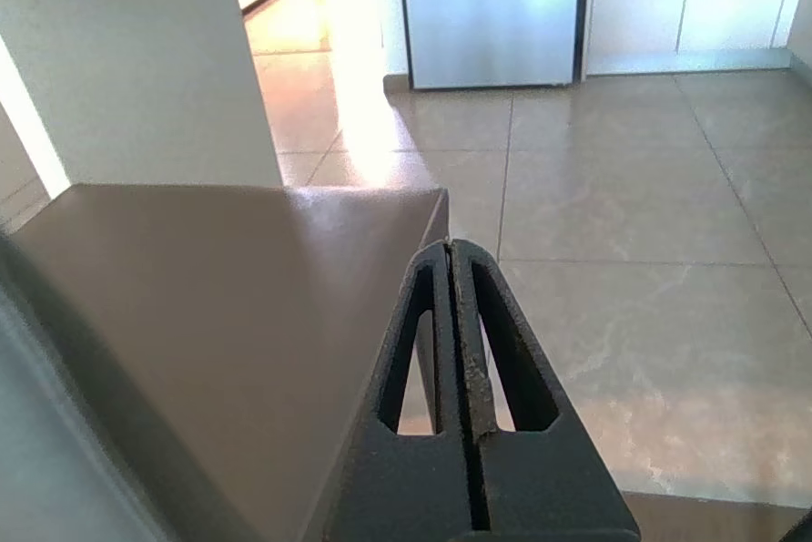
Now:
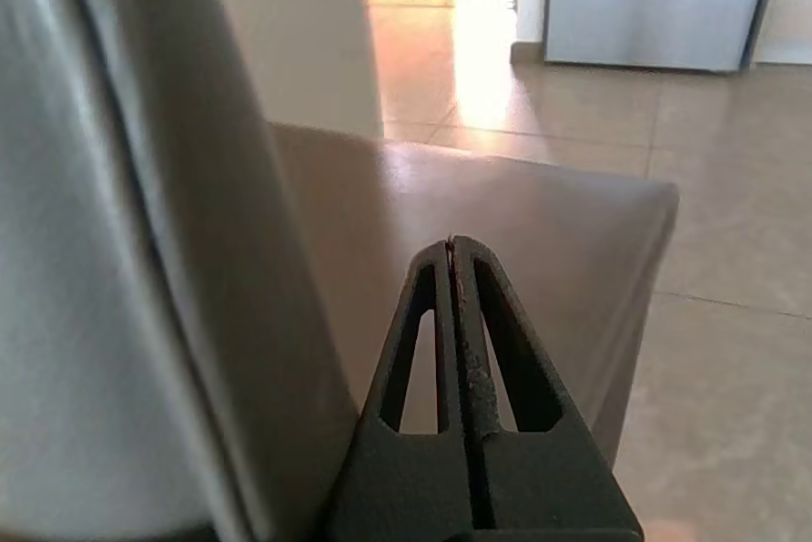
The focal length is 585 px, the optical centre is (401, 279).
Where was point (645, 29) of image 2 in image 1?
[494, 55]
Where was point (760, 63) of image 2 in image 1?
[589, 75]
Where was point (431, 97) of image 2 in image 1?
[319, 129]
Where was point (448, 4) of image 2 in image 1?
[325, 48]
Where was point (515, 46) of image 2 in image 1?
[387, 78]
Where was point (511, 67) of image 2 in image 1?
[386, 97]
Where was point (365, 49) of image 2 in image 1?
[254, 84]
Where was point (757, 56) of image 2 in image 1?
[586, 71]
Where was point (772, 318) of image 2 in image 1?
[610, 266]
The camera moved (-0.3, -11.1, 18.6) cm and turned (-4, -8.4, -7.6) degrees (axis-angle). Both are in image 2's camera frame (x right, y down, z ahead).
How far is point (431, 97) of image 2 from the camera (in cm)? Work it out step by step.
Match in image 1: (319, 129)
Lens distortion: small
Without the rotation = (319, 129) rotated by (4, 8.4, 7.6) degrees = (428, 82)
Parallax in y = 82 - 97 = -15 px
Pixels from centre = 82 - 279 = -197 px
Depth = (focal length * move down - pixels from centre * move ahead) / parallax = (585 * (-11.1) - (-197) * 18.6) / (-15) = (-6493.5 - (-3664.2)) / (-15) = -2829.3 / (-15) = 188.6 cm
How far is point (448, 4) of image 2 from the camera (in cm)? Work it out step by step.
Match in image 1: (325, 48)
Lens distortion: small
Without the rotation = (325, 48) rotated by (4, 8.4, 7.6) degrees = (445, -2)
Parallax in y = -2 - 4 = -6 px, too small to triangulate
Estimated depth ≈ 260.2 cm
